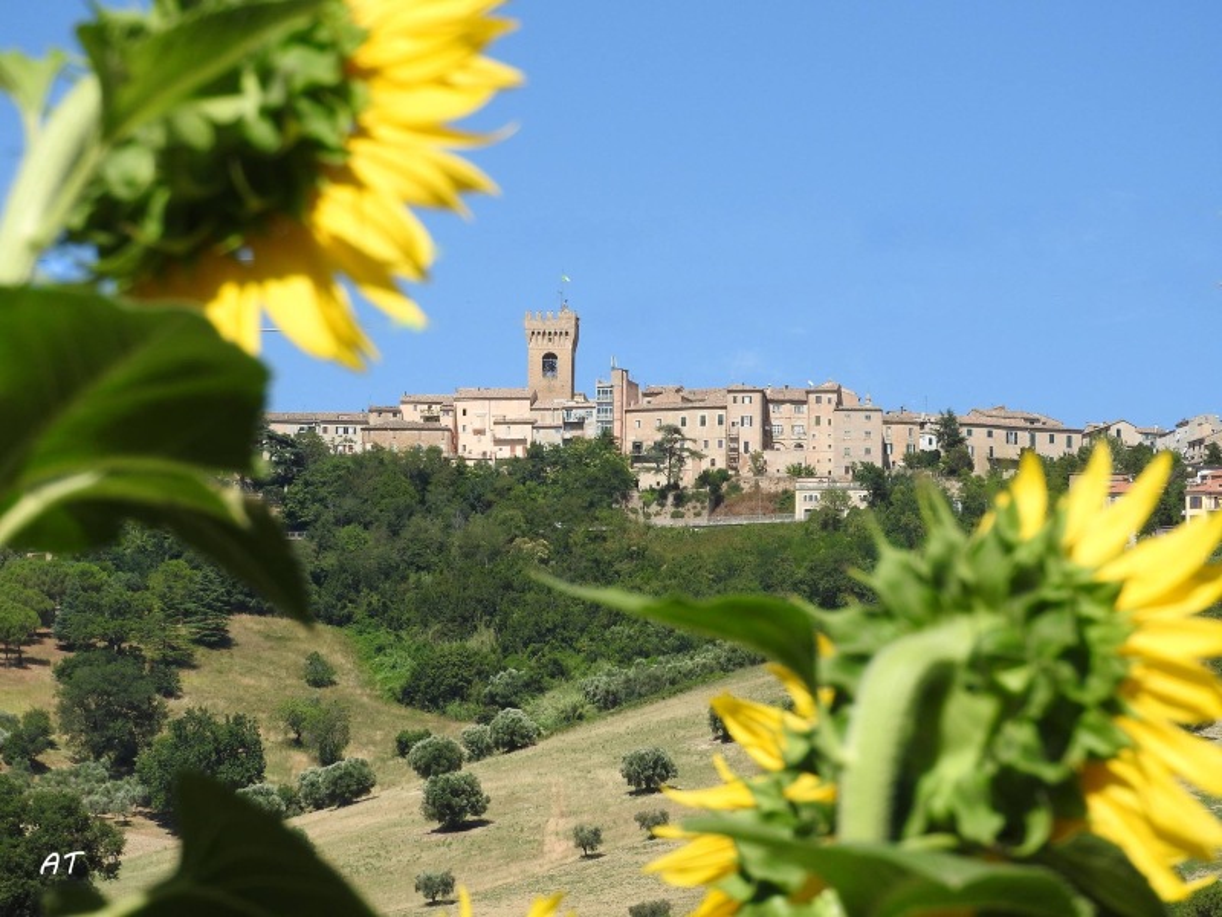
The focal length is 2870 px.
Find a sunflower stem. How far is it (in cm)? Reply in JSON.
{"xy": [892, 723], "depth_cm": 134.4}
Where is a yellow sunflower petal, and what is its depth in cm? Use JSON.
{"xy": [1121, 517], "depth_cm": 135.4}
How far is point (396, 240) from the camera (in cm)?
134.8
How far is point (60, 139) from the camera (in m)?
1.346
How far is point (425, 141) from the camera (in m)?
1.350
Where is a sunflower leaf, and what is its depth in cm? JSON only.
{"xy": [723, 621], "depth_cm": 135.1}
